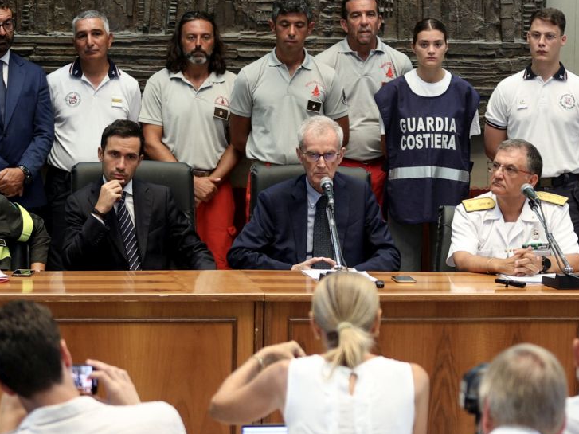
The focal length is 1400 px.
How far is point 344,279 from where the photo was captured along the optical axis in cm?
350

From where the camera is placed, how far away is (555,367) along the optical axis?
2.83 m

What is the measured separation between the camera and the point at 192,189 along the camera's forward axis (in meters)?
6.32

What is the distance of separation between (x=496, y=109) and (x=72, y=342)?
324 cm

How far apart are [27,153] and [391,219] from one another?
1.91 m

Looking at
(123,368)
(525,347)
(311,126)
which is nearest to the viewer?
(525,347)

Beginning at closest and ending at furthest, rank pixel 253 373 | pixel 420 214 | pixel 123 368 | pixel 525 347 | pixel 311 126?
pixel 525 347
pixel 253 373
pixel 123 368
pixel 311 126
pixel 420 214

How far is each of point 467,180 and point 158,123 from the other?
5.45ft

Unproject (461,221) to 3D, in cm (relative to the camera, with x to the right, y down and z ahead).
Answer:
(74, 2, 601)

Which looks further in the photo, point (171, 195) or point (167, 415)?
point (171, 195)

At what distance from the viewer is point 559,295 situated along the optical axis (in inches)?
202

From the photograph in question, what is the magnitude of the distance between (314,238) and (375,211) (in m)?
0.30

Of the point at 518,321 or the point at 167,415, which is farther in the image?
the point at 518,321

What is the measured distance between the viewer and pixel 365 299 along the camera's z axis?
3476 mm

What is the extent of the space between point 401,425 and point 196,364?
182 centimetres

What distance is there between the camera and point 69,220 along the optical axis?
20.5 feet

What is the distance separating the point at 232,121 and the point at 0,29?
130 centimetres

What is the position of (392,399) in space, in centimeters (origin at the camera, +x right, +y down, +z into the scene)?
(25, 44, 333)

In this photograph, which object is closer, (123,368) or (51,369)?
(51,369)

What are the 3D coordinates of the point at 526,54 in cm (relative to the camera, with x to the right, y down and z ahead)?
(140, -96, 825)

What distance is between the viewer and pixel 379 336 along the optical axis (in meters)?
5.12

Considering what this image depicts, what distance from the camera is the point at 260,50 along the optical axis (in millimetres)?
8055

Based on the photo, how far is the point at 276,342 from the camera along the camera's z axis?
16.7 ft
